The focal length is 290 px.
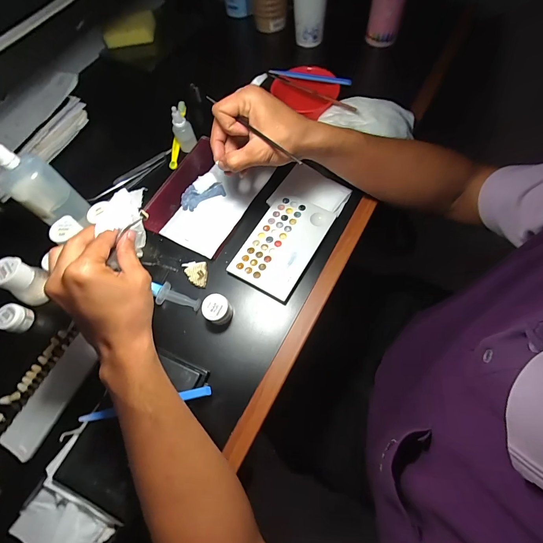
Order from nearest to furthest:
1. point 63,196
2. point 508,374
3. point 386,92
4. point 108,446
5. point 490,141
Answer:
point 508,374
point 108,446
point 63,196
point 490,141
point 386,92

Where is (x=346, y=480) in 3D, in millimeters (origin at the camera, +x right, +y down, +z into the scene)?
(128, 359, 505)

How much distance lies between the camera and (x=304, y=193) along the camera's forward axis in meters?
0.439

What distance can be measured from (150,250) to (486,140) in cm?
76.5

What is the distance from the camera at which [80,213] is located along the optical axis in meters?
0.434

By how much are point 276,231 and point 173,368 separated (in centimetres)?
22.2

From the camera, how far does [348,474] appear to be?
19.99 inches

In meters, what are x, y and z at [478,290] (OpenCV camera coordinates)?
(0.231, 0.021, 0.328)

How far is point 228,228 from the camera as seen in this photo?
17.01 inches

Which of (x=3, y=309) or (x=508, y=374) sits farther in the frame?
(x=3, y=309)

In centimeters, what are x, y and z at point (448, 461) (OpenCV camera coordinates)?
(14.0, 15.0, 23.2)

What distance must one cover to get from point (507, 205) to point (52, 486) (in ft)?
1.913

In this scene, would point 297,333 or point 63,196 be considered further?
point 63,196

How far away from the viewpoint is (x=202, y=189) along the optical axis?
1.484 feet

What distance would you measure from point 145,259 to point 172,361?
0.526ft

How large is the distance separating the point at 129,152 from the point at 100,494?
0.730 m

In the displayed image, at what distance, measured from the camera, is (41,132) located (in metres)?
0.524

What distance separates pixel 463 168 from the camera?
374 mm

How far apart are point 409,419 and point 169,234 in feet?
1.280

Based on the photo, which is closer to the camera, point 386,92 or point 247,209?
point 247,209

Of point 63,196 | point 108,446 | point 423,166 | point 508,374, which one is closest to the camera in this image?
point 508,374

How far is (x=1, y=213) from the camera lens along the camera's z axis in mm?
477

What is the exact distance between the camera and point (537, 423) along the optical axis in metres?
0.151
